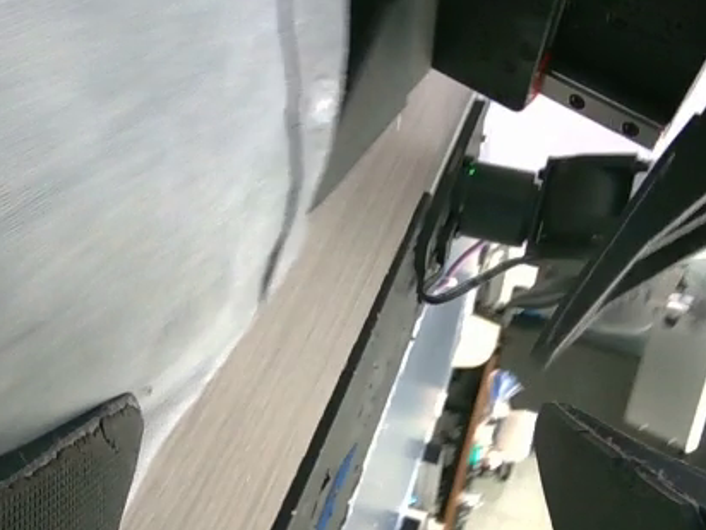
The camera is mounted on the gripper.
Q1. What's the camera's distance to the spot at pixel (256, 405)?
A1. 23.9 cm

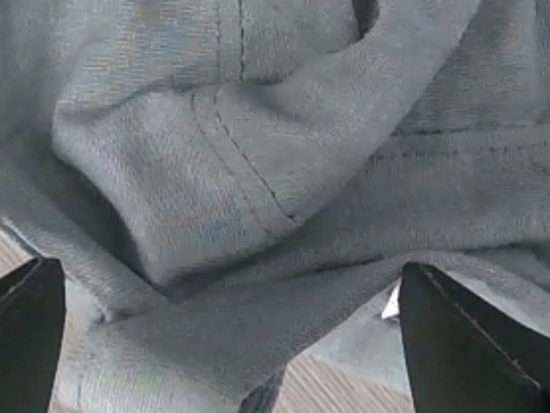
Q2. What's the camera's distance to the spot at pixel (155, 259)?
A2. 17.4 cm

